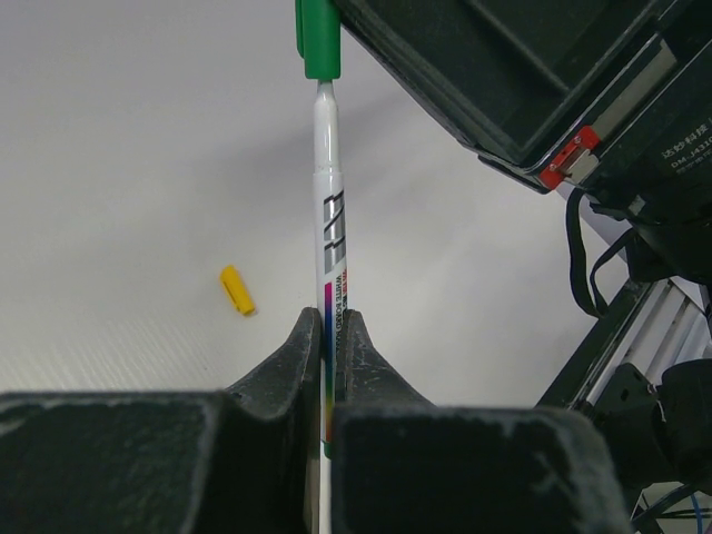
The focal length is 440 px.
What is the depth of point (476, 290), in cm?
45.0
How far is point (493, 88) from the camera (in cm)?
12.7
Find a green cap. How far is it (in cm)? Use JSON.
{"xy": [317, 16], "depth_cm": 12.2}
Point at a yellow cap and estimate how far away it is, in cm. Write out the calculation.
Position in the image: (236, 289)
Opposite edges: (225, 268), (247, 314)
Size in pixels = √((247 − 225)² + (314 − 268)²) = 51 px
True size ≈ 4.3 cm
Distance from the camera = focal length × true size ÷ size in pixels = 440 × 4.3 ÷ 51 = 37.1 cm
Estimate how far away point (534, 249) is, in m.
0.517
